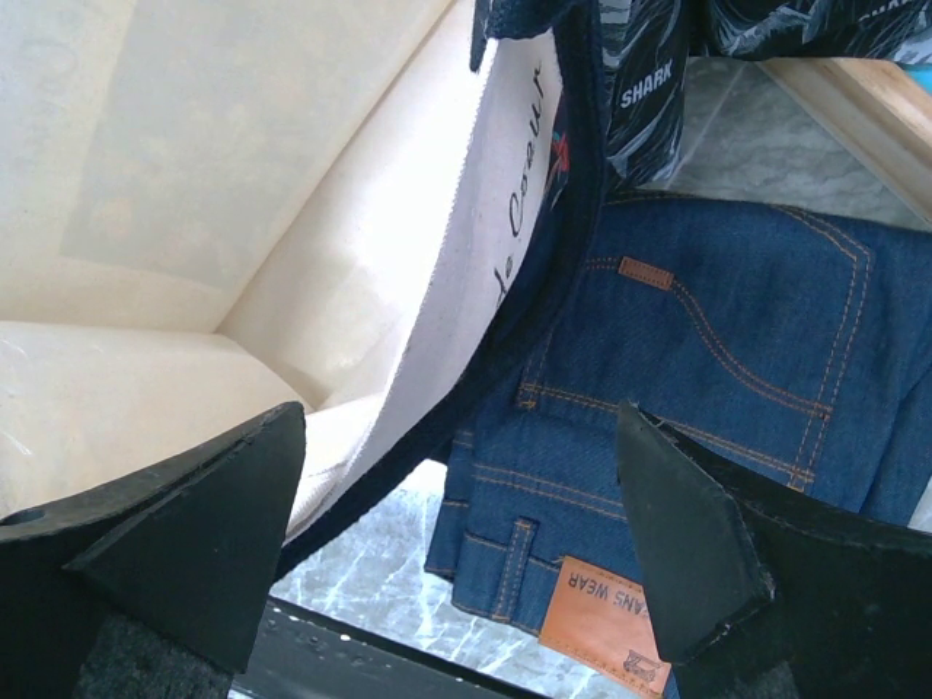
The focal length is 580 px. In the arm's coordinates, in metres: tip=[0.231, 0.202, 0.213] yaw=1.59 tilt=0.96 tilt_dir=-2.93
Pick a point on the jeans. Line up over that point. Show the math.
Jeans: at (768, 328)
Spot straight below the gripper: (551, 397)
Offset right in the picture ~ 0.112 m
Offset up in the picture ~ 0.036 m
Picture right, in the arm's axes = (cos(yaw), sin(yaw)) = (cos(1.59), sin(1.59)) = (-0.019, 1.000)
Picture up, in the arm's axes = (-sin(yaw), cos(yaw)) = (-1.000, -0.019)
Move = offset right * picture right + offset up * picture up = 0.112 * (-0.019, 1.000) + 0.036 * (-1.000, -0.019) = (-0.038, 0.111) m
Goal = tip + move = (0.231, 0.202) + (-0.038, 0.111) = (0.193, 0.313) m
Length of the move = sqrt((-0.038)**2 + 0.111**2) = 0.117 m
Lined up before moving (within 0.02 m)? 0.117 >= 0.02, so no
